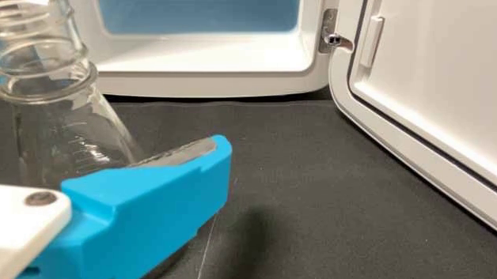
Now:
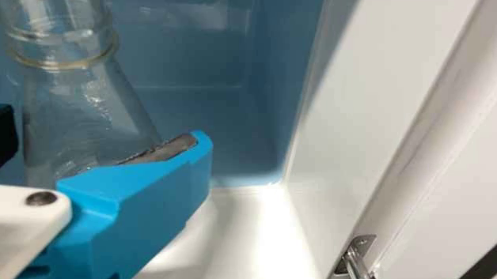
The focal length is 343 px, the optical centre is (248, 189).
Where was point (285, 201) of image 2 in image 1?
[297, 39]
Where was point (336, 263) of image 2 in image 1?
[317, 37]
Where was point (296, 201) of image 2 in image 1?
[302, 32]
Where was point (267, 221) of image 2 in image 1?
[284, 47]
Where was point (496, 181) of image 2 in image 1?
out of view
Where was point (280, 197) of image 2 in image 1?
[295, 38]
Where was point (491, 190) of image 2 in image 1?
out of view
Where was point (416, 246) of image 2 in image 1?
out of view
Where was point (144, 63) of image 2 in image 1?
out of view
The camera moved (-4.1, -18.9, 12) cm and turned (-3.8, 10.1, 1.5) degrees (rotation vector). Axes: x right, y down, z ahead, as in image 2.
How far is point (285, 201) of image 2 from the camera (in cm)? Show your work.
In image 1: (297, 39)
Lens distortion: small
With the camera's turn undone = (297, 39) rotated by (3.8, -10.1, -1.5) degrees = (232, 12)
Disparity in y = 12 - 201 = -189 px
Pixels from centre = 12 - 189 = -177 px
Depth = (focal length * move down - pixels from centre * move ahead) / disparity = (343 * (-18.9) - (-177) * 12) / (-189) = (-6482.7 - (-2124)) / (-189) = -4358.7 / (-189) = 23.1 cm
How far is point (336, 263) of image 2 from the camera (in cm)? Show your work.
In image 1: (317, 37)
Lens distortion: small
With the camera's turn undone = (317, 37) rotated by (3.8, -10.1, -1.5) degrees = (252, 11)
Disparity in y = 11 - 263 = -252 px
Pixels from centre = 11 - 189 = -178 px
Depth = (focal length * move down - pixels from centre * move ahead) / disparity = (343 * (-18.9) - (-178) * 12) / (-252) = (-6482.7 - (-2136)) / (-252) = -4346.7 / (-252) = 17.2 cm
